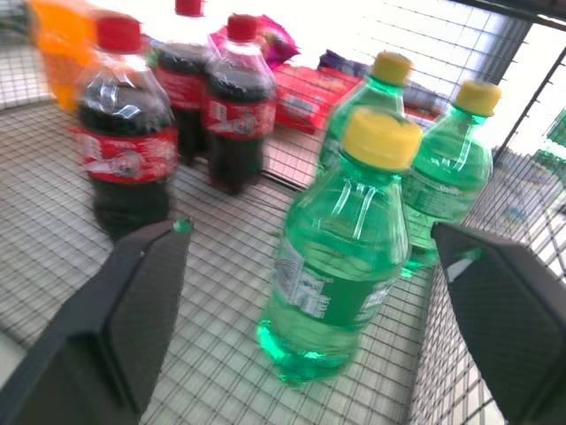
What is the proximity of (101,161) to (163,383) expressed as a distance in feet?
0.48

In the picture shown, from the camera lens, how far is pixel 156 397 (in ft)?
0.67

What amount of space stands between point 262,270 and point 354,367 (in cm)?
10.4

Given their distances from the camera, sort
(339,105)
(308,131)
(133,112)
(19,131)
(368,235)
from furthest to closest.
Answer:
1. (308,131)
2. (19,131)
3. (339,105)
4. (133,112)
5. (368,235)

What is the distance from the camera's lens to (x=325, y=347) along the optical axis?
19.7 cm

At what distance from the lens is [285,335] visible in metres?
0.20

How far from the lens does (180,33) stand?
321 millimetres

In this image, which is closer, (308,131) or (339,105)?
(339,105)

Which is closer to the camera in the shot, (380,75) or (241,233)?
(380,75)

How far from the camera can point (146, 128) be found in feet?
0.74

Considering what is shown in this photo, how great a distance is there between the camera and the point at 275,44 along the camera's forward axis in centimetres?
52.6

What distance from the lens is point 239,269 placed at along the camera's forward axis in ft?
0.96

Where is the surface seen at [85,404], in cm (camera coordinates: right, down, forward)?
(-3.1, 3.1, 5.6)

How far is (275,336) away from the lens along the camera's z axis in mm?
215

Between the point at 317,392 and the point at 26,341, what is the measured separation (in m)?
0.18

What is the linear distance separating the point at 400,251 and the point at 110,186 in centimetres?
19.0

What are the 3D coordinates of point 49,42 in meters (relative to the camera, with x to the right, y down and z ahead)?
(-0.251, -0.184, 0.379)

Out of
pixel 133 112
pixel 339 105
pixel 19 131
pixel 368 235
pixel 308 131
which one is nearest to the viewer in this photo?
pixel 368 235

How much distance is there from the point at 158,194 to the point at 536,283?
0.774ft

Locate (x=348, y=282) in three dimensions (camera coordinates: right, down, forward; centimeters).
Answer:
(3.2, 3.3, 16.1)

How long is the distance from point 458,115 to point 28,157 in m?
0.41

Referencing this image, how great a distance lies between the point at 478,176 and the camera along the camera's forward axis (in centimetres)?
25.6

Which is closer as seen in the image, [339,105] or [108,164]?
[108,164]
